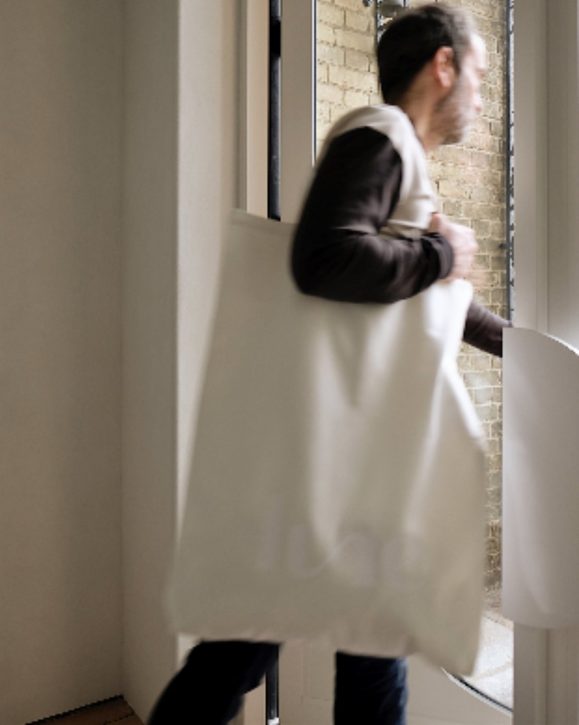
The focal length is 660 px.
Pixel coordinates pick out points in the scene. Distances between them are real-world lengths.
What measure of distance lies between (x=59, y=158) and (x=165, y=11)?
1.69ft

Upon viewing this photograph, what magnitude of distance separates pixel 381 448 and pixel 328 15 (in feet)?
4.01

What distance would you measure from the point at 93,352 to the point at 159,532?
1.90 feet

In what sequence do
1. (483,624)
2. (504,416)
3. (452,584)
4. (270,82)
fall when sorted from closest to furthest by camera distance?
(452,584) < (504,416) < (483,624) < (270,82)

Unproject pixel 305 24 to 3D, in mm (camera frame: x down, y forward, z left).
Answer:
(-827, 1603, -38)

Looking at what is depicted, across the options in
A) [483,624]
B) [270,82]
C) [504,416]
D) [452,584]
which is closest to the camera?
[452,584]

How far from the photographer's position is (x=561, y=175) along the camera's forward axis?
39.5 inches

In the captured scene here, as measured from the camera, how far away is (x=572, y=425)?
2.94 feet

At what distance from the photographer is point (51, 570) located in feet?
6.18

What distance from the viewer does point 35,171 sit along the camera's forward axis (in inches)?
73.2

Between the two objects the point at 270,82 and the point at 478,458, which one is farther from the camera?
the point at 270,82

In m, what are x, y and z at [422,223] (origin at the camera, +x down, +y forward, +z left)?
(-0.18, 0.84, -0.17)

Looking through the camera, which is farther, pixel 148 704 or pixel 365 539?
pixel 148 704

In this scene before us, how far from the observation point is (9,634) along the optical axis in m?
1.82

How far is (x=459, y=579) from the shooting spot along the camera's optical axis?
769 millimetres

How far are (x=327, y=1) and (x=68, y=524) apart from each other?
156 cm

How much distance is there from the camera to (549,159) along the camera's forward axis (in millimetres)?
1017

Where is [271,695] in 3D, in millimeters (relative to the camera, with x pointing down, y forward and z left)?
(874, 1721, 46)

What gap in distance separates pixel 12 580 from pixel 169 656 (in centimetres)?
52

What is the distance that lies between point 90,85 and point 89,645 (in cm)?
165

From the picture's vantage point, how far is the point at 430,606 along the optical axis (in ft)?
2.50

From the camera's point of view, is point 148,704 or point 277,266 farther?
point 148,704

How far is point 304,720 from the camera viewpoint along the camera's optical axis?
1.63 meters
